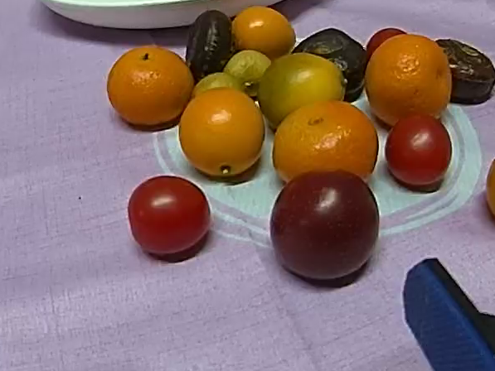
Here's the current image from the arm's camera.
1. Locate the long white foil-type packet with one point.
I don't see any long white foil-type packet in this image.
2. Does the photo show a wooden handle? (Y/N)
N
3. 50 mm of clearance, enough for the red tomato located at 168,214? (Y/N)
Y
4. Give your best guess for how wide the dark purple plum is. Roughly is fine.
37 mm
